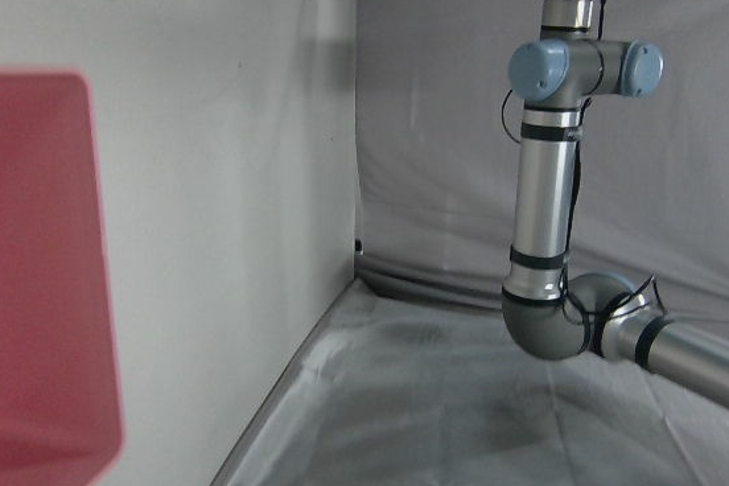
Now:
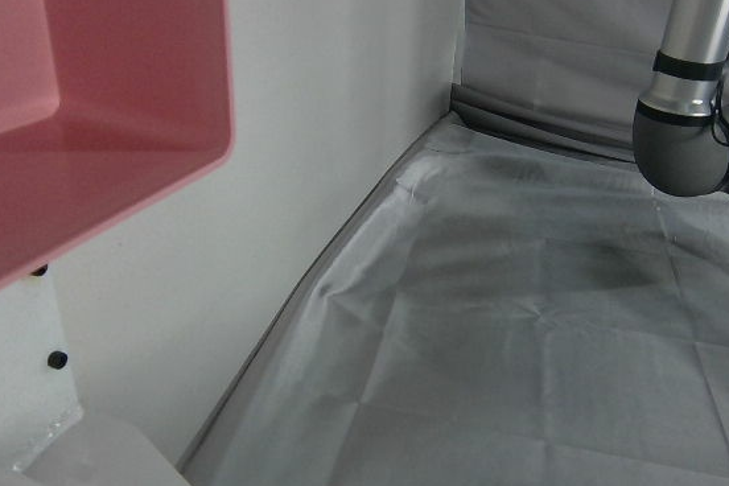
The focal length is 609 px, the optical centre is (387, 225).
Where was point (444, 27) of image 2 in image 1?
[341, 210]
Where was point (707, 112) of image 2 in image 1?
[557, 295]
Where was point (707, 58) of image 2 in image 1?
[549, 253]
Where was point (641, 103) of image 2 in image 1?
[504, 289]
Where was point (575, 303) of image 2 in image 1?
[470, 472]
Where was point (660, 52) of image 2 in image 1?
[512, 247]
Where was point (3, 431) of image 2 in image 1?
out of view
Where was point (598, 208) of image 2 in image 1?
[492, 365]
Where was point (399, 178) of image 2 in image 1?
[305, 361]
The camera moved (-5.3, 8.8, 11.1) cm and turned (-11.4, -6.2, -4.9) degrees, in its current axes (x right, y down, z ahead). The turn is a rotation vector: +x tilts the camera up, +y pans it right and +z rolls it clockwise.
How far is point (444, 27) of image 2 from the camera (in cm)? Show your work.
Same point in image 1: (341, 210)
Lens distortion: small
Without the rotation = (341, 210) rotated by (11.4, 6.2, 4.9) degrees = (414, 86)
Shift in y = 86 - 27 = 59 px
Pixels from centre = 86 - 225 = -139 px
Depth = (focal length * move down - pixels from centre * move ahead) / shift = (609 * 8.8 - (-139) * 11.1) / 59 = (5359.2 - (-1542.9)) / 59 = 6902.1 / 59 = 117.0 cm
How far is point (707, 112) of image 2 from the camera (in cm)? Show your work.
Same point in image 1: (557, 295)
Lens distortion: small
Without the rotation = (557, 295) rotated by (11.4, 6.2, 4.9) degrees = (628, 191)
Shift in x = 628 - 707 = -79 px
Pixels from centre = 628 - 387 = 241 px
Depth = (focal length * move right - pixels from centre * move ahead) / shift = (609 * (-5.3) - 241 * 11.1) / (-79) = (-3227.7 - 2675.1) / (-79) = -5902.8 / (-79) = 74.7 cm
